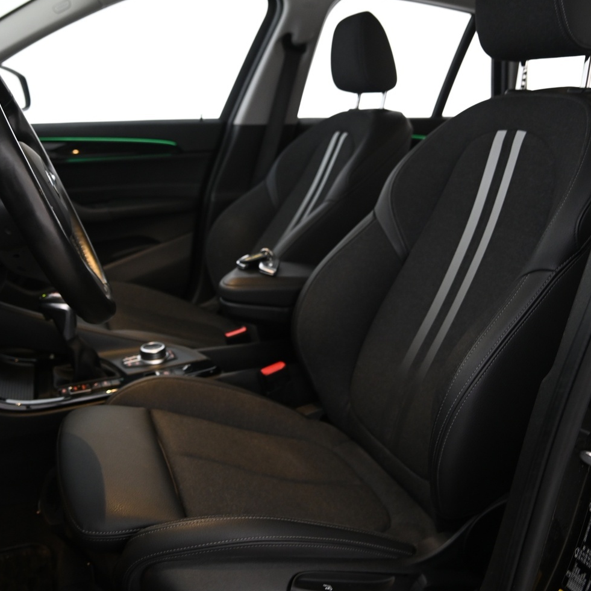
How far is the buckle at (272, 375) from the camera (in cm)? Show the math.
Opposite edges: (260, 381), (288, 369)
Physical span ≈ 5.9 cm
Span in the image = √((288 − 260)² + (381 − 369)²) = 30 px
Focal length ≈ 650 px
Distance = focal length × physical span ÷ span in the image = 650 × 5.9 ÷ 30 = 127.8 cm
